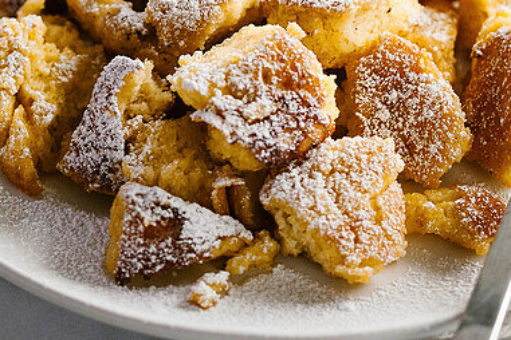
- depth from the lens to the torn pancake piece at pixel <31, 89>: 21.8in
